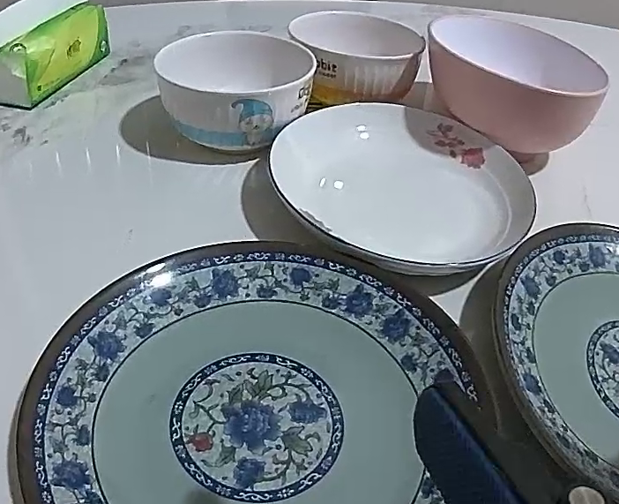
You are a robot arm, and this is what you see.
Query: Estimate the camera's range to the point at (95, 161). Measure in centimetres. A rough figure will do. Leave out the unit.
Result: 36
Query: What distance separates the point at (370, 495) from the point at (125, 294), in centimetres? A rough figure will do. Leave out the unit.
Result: 14
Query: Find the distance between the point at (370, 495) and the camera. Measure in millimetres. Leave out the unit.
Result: 200
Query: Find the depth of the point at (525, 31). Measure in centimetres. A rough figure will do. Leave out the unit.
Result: 43
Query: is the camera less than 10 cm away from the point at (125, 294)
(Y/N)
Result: N
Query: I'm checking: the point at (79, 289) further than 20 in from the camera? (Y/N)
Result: N
